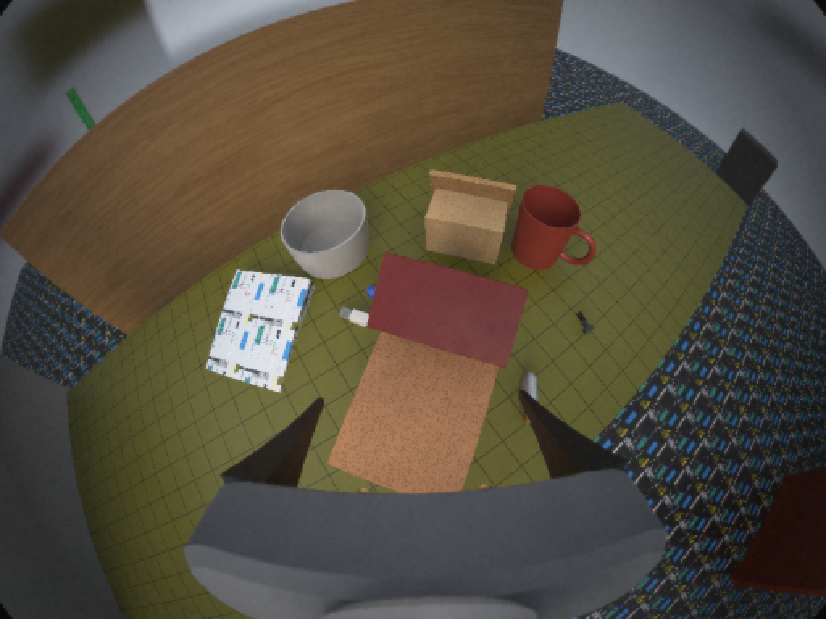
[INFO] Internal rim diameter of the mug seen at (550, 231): 7.5 cm
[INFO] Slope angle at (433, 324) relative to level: 33°
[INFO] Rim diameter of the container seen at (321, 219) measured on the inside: 11.2 cm
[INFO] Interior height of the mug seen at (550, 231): 8.4 cm
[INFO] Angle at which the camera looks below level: 62°
